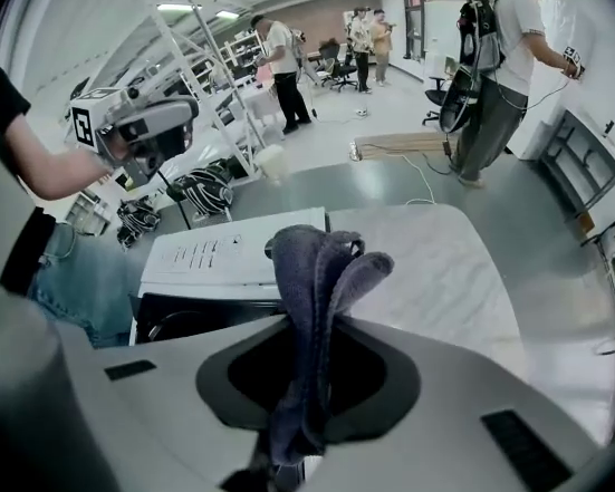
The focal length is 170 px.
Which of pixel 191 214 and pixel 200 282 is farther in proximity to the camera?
pixel 191 214

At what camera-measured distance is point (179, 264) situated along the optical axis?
0.177 m

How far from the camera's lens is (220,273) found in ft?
0.522

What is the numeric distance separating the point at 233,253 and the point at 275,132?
9.771 ft

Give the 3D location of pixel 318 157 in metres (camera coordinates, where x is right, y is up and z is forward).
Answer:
(0.130, 1.051, 1.859)

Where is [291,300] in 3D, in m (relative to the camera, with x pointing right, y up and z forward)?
(-0.009, -0.031, 0.095)

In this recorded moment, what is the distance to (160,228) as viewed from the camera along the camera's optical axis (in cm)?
160.0

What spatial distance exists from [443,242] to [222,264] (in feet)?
0.912

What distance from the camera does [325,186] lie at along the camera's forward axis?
125.1cm

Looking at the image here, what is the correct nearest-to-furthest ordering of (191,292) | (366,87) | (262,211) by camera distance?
1. (191,292)
2. (262,211)
3. (366,87)

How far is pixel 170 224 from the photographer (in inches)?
61.57

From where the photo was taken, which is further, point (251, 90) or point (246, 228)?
point (251, 90)

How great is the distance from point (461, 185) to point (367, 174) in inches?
29.36

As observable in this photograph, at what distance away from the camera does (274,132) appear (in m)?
2.442

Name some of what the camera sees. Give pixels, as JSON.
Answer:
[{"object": "dark grey cloth", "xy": [316, 289]}]

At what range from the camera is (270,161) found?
4.766ft

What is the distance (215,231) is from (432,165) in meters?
1.577

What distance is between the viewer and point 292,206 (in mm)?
1236
